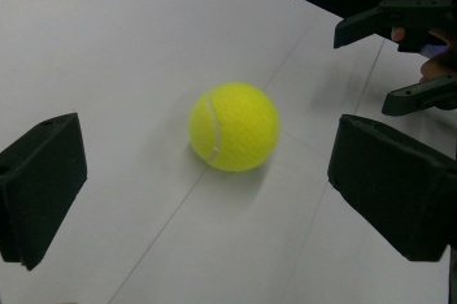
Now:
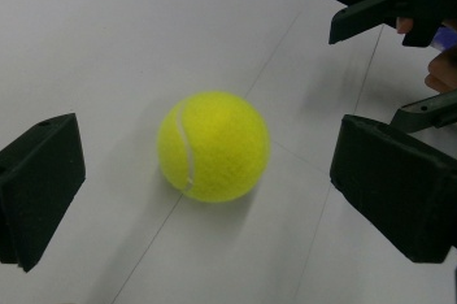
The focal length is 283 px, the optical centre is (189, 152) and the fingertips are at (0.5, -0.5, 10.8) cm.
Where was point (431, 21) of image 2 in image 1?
[420, 29]
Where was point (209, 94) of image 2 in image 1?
[232, 82]
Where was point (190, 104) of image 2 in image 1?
[217, 89]
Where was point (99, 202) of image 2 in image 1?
[138, 172]
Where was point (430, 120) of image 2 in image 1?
[414, 103]
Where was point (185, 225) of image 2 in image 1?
[208, 192]
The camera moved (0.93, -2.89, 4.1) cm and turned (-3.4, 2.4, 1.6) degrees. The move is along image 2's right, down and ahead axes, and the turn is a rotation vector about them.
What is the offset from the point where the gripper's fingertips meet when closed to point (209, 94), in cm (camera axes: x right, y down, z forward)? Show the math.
Same point in image 1: (232, 82)
Lens distortion: small
Without the rotation = (232, 82) rotated by (3.4, -2.4, -1.6) degrees = (218, 63)
Shift in y = 63 - 94 = -31 px
Pixels from centre = 63 - 152 = -89 px
Depth = (focal length · move down - pixels from centre · move ahead) / shift = (283 · (-2.89) - (-89) · 4.1) / (-31) = (-817.87 - (-364.9)) / (-31) = -452.97 / (-31) = 14.6 cm
Right of the camera = (x - centre x) · depth / focal length = (209 - 189) · 14.6 / 283 = 1.0 cm
Down from the camera = (y - centre y) · depth / focal length = (94 - 152) · 14.6 / 283 = -3.0 cm
From the fingertips = (right, down, depth) - fingertips = (1.0, -3.0, 14.6) - (0.5, -0.5, 10.8) = (0.5, -2.5, 3.8) cm
Between the fingers? no
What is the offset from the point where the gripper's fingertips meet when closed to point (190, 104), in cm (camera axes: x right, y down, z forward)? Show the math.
Same point in image 1: (217, 89)
Lens distortion: small
Without the rotation = (217, 89) rotated by (3.4, -2.4, -1.6) degrees = (203, 71)
Shift in y = 71 - 104 = -33 px
Pixels from centre = 71 - 152 = -81 px
Depth = (focal length · move down - pixels from centre · move ahead) / shift = (283 · (-2.89) - (-81) · 4.1) / (-33) = (-817.87 - (-332.1)) / (-33) = -485.77 / (-33) = 14.7 cm
Right of the camera = (x - centre x) · depth / focal length = (190 - 189) · 14.7 / 283 = 0.1 cm
Down from the camera = (y - centre y) · depth / focal length = (104 - 152) · 14.7 / 283 = -2.5 cm
From the fingertips = (right, down, depth) - fingertips = (0.1, -2.5, 14.7) - (0.5, -0.5, 10.8) = (-0.4, -2.0, 3.9) cm
Between the fingers? no
